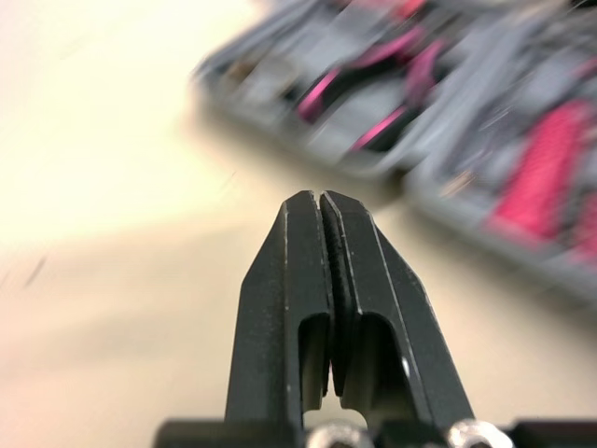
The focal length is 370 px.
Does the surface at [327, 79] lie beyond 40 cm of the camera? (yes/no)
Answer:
No.
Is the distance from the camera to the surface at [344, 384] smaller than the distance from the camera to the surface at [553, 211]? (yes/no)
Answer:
Yes.
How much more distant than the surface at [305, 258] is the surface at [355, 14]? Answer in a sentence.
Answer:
In this image, the surface at [355, 14] is behind the surface at [305, 258] by roughly 17.6 cm.
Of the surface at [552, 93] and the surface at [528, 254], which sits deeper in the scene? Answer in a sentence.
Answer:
In terms of distance to the camera, between the surface at [552, 93] and the surface at [528, 254] the larger belongs to the surface at [552, 93].
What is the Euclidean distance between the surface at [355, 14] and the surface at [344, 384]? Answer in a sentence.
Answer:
The distance separating the surface at [355, 14] and the surface at [344, 384] is roughly 24.6 cm.
